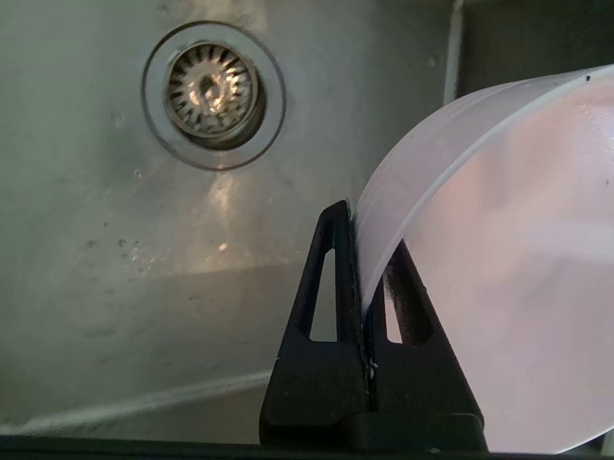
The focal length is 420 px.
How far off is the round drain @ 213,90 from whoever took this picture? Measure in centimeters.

35cm, roughly.

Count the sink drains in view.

One drain.

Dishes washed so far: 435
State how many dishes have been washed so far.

So far, 435 dishes have been washed.

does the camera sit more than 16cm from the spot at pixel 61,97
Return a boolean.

True

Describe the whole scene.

A black two-fingered gripper is holding the rim of a pale, curved piece of dishware over a metal sink. A round drain with a strainer is at the upper left, and a few small bits are scattered on the sink's surface.

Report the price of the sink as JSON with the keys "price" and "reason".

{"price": null, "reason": "The photo can't show what the sink cost."}

